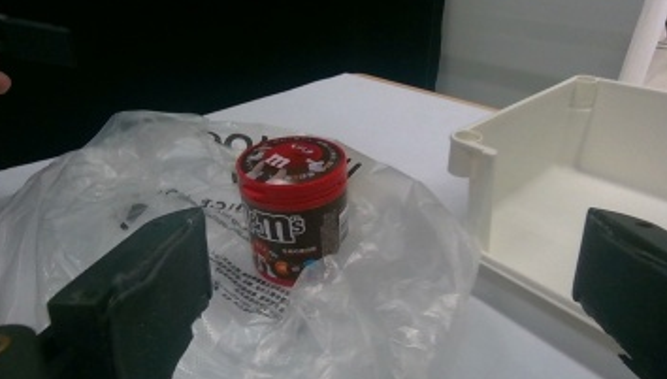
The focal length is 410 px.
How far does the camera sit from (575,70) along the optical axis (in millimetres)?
1525

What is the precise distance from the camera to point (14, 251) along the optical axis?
241 mm

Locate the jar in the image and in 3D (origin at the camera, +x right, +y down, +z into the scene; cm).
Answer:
(292, 212), at (-2.2, 1.3, 22.6)

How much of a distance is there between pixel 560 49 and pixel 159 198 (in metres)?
1.660

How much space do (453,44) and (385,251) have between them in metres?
1.835

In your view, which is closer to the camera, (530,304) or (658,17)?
(530,304)

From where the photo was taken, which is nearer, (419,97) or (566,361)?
(566,361)

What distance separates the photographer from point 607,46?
1.424 meters

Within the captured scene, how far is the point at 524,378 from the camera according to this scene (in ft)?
0.638

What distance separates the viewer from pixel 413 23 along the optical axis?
141.7 centimetres

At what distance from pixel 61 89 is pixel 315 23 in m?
0.766

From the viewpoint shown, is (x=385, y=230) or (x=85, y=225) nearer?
(x=385, y=230)

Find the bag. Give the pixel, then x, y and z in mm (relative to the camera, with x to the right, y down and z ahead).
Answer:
(372, 304), at (17, 51, 180)

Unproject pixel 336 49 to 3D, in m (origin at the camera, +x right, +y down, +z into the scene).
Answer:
(0.013, -0.492, 1.463)

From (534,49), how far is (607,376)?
1.688 m

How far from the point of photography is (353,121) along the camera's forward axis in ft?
1.594

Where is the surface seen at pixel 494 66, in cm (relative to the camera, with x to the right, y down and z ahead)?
(69.7, -52.8, 174.2)

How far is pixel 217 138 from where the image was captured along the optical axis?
1.261ft

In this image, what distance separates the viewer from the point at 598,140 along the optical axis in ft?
1.132
